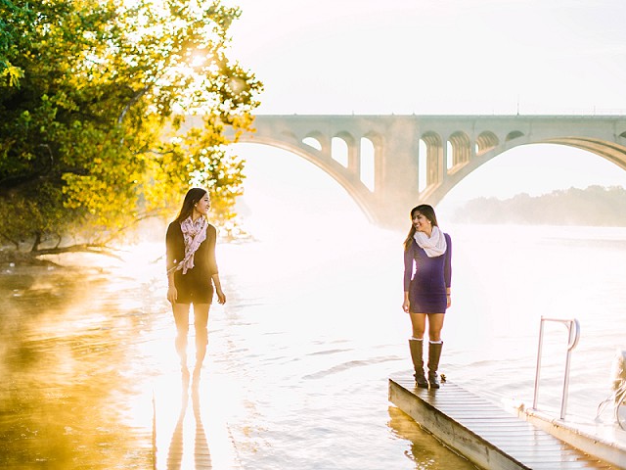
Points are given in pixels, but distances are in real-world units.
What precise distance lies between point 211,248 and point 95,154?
36.1 ft

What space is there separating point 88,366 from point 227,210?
383 inches

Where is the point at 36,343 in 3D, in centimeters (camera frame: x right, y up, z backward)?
(-373, -146, -1123)

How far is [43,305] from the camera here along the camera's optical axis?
54.1 feet

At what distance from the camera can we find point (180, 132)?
173ft

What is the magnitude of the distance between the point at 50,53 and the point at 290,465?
1357cm

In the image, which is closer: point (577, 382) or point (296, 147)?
point (577, 382)

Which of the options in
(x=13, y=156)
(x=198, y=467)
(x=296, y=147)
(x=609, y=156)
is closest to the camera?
(x=198, y=467)

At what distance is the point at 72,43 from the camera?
17.5 metres

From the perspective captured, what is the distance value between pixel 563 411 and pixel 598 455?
0.70 m

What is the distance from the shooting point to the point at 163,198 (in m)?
20.6

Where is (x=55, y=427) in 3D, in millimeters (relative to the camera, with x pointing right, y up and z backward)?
(-2031, -1515, -6555)

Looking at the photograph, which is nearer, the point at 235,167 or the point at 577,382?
the point at 577,382

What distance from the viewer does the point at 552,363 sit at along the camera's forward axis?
10.8 meters

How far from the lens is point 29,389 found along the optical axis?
808cm

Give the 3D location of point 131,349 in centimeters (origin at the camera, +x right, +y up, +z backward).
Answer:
(-240, -151, -1102)

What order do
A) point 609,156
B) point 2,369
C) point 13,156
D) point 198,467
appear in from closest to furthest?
point 198,467 < point 2,369 < point 13,156 < point 609,156

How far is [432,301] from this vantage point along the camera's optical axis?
685 centimetres

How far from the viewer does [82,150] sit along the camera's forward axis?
1678 cm

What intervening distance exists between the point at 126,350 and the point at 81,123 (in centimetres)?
868

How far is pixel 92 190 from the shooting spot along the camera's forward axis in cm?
1765

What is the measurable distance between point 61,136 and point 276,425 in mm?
11527
